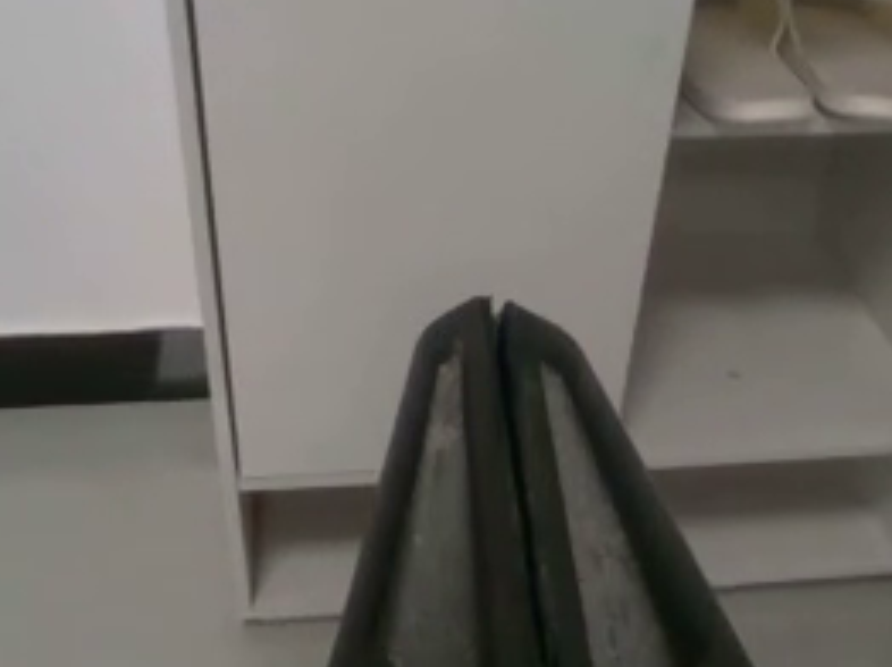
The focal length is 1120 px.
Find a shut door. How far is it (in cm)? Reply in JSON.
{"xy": [444, 69], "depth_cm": 50.5}
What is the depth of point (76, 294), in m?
0.859
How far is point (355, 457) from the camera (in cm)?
64.4
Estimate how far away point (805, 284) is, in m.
0.843
